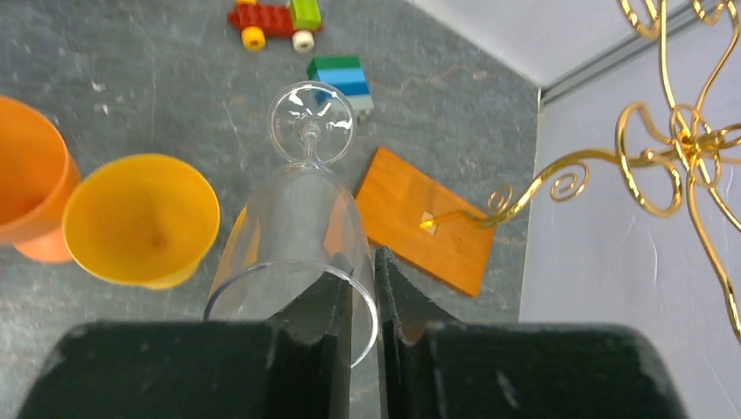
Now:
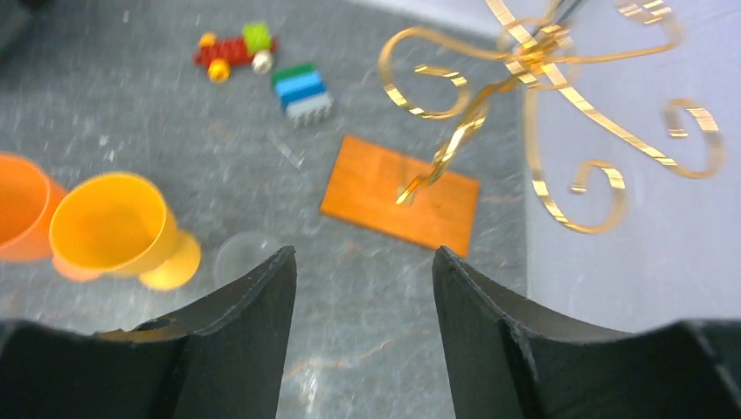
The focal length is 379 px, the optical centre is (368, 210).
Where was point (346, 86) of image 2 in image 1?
[384, 90]
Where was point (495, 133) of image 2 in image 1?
[512, 171]
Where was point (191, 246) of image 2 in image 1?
hidden
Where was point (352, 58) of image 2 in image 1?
[394, 61]
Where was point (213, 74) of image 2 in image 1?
[247, 40]
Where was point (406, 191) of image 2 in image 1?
[433, 220]
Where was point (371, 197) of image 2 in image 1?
[398, 219]
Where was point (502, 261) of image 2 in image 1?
[502, 304]
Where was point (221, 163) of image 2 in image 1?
[240, 146]
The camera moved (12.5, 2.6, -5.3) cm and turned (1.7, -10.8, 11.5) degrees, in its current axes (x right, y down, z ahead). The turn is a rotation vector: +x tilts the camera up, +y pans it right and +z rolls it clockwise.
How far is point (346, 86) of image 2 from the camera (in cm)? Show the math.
Match in image 1: (384, 90)
Lens distortion: small
Corrected for the turn = (384, 90) rotated by (-1.7, 10.8, -11.5) degrees = (432, 92)
Disparity in x = 432 - 346 = 86 px
Pixels from centre = 432 - 368 = 64 px
Depth = (focal length * move right - pixels from centre * move ahead) / disparity = (379 * 12.5 - 64 * (-5.3)) / 86 = (4737.5 - (-339.2)) / 86 = 5076.7 / 86 = 59.0 cm
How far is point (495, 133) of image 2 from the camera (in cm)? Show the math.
Match in image 1: (512, 171)
Lens distortion: small
Corrected for the turn = (512, 171) rotated by (-1.7, 10.8, -11.5) degrees = (589, 141)
Disparity in x = 589 - 495 = 94 px
Pixels from centre = 589 - 368 = 221 px
Depth = (focal length * move right - pixels from centre * move ahead) / disparity = (379 * 12.5 - 221 * (-5.3)) / 94 = (4737.5 - (-1171.3)) / 94 = 5908.8 / 94 = 62.9 cm
